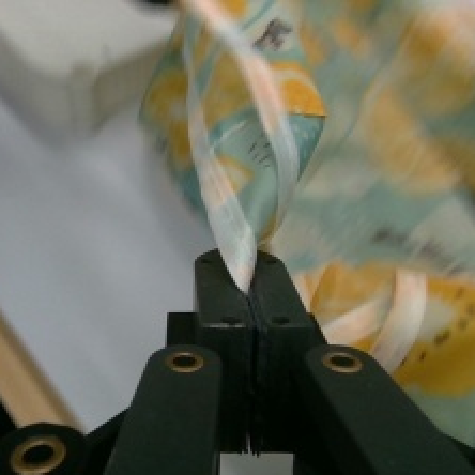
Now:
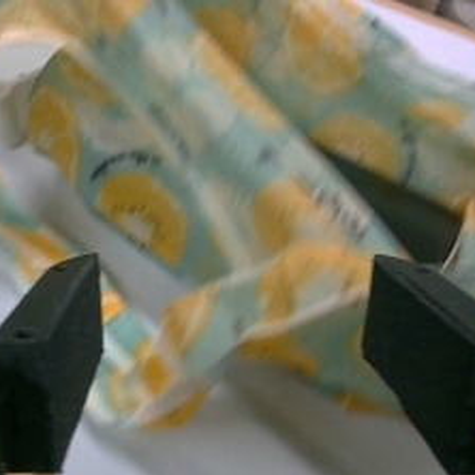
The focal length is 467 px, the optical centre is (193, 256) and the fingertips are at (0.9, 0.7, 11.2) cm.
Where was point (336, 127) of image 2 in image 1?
[443, 145]
